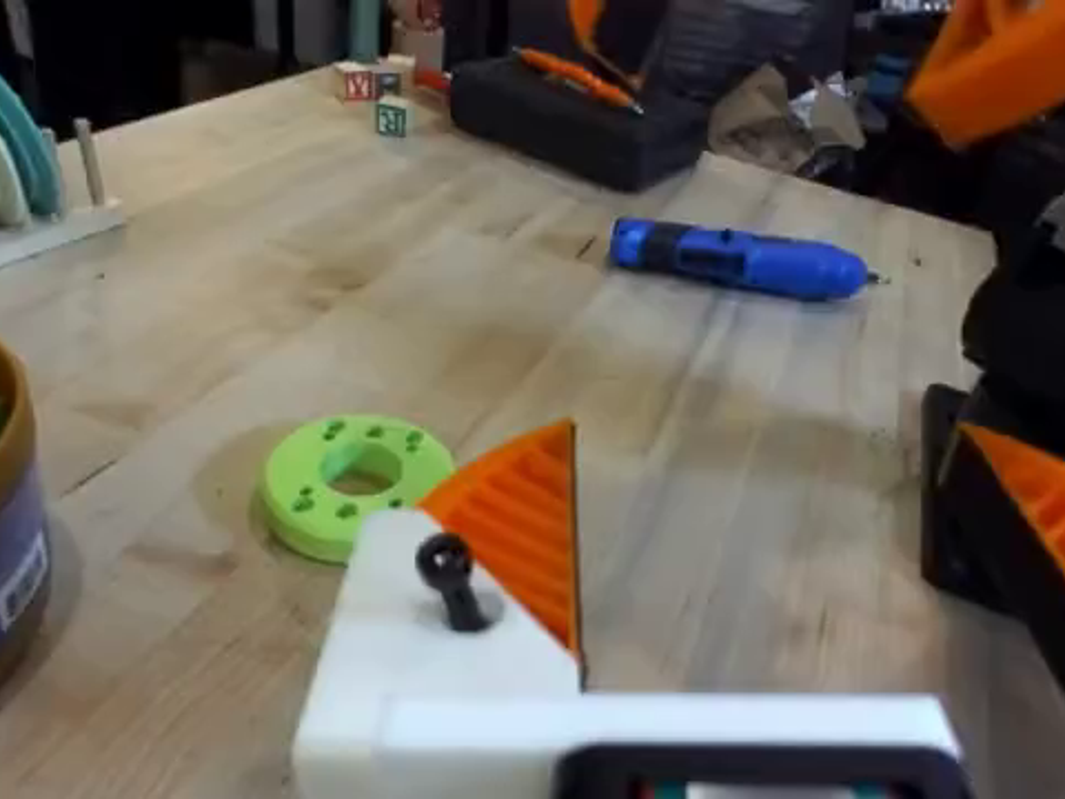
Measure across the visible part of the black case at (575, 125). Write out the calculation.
Real span: about 27.1 cm
Endpoints: (450, 94), (697, 156)
Apparent span = sqrt((697 - 450)^2 + (156 - 94)^2) = 255 px
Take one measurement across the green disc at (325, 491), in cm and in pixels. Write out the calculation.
Real span: about 8.6 cm
Endpoints: (275, 533), (407, 424)
Apparent span = sqrt((407 - 275)^2 + (533 - 424)^2) = 171 px
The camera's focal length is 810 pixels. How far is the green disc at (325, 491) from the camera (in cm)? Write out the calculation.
Depth = focal length * real span / apparent span = 810 * 8.6 / 171 = 40.7 cm
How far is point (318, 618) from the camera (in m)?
0.338
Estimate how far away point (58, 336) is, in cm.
46.4
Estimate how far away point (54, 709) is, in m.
0.289
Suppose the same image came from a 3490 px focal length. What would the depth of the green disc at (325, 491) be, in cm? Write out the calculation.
Depth = focal length * real span / apparent span = 3490 * 8.6 / 171 = 175.5 cm
